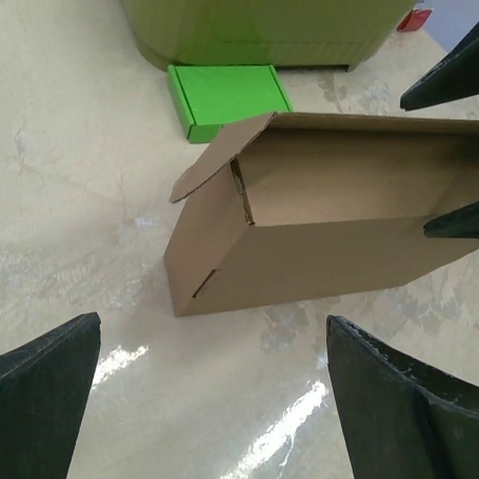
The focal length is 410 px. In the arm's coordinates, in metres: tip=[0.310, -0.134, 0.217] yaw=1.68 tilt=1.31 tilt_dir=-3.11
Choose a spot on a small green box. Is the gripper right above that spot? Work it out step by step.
Small green box: pixel (212, 97)
Going straight down, the gripper lands at: (151, 396)
Error right in the picture: about 0.035 m
Error up in the picture: about 0.303 m
Picture right, in the arm's axes = (cos(yaw), sin(yaw)) = (cos(1.68), sin(1.68)) = (-0.109, 0.994)
Picture up, in the arm's axes = (-sin(yaw), cos(yaw)) = (-0.994, -0.109)
Move = error right * picture right + error up * picture up = 0.035 * (-0.109, 0.994) + 0.303 * (-0.994, -0.109) = (-0.305, 0.002) m
Goal = tip + move = (0.310, -0.134) + (-0.305, 0.002) = (0.005, -0.132) m
Length of the move = sqrt((-0.305)^2 + 0.002^2) = 0.305 m
Lined up (within 0.02 m)? 0.305 >= 0.02, so no
